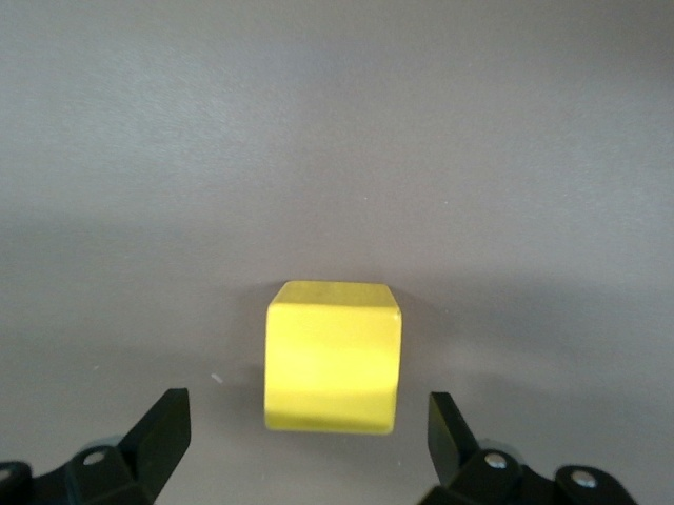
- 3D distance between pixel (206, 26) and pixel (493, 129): 13.9 centimeters
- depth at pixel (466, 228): 19.1 centimeters
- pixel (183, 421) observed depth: 14.5 centimeters
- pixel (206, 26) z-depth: 18.4 centimeters
